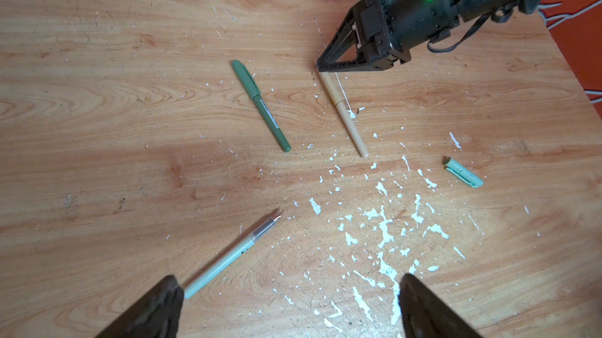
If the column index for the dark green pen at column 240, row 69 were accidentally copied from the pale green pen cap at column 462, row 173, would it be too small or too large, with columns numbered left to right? too large
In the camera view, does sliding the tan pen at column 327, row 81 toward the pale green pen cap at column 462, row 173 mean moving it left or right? right
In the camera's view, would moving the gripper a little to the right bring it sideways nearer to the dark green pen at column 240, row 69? no
